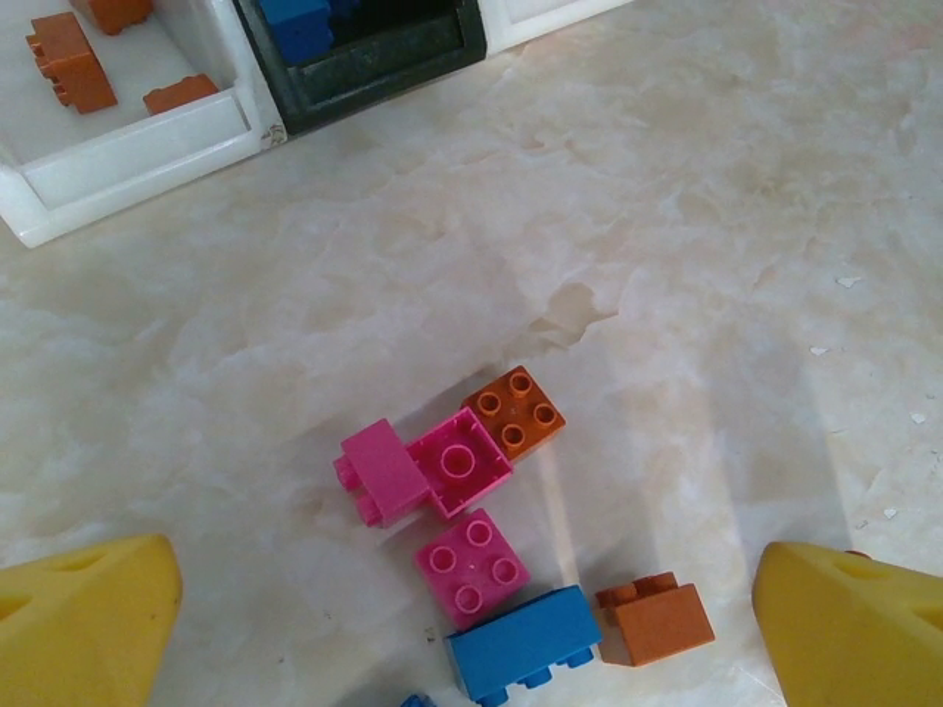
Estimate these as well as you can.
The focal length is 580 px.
1. how far left or right do the fingers have to go to be in line with the small blue brick at <548, 632>
No need to be exact.
Right: 1in
2. To get my fingers lined up with the orange-brown lego at <67, 59>, which way and how far do I move sideways? No need to be exact.
Left: 7in
3. how far the pink brick at <473, 570> from gripper fingers
No need to be exact.
5in
